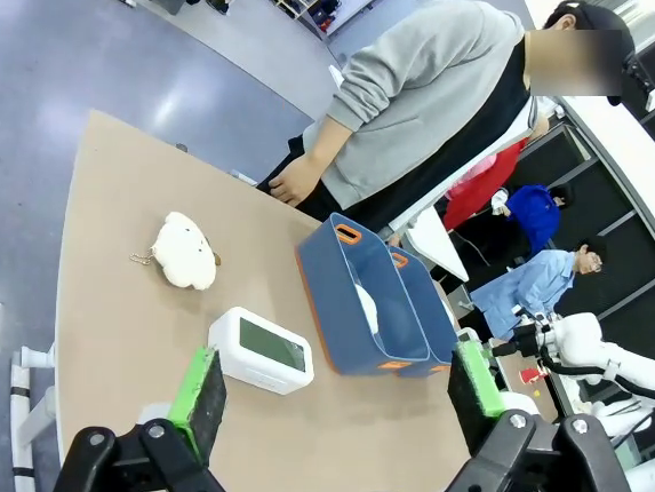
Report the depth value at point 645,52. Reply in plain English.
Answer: The camera is separated from point 645,52 by 312.0 cm.
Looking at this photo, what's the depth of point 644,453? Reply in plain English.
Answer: In this image, the depth of point 644,453 is roughly 257.2 cm.
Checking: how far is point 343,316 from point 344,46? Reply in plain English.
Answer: The distance of point 343,316 from point 344,46 is about 500.3 cm.
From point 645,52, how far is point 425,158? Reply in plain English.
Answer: From point 645,52 to point 425,158 it is 430.1 cm.
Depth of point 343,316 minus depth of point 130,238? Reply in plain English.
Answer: Point 343,316 sits deeper in the scene than point 130,238, by 17.2 cm.
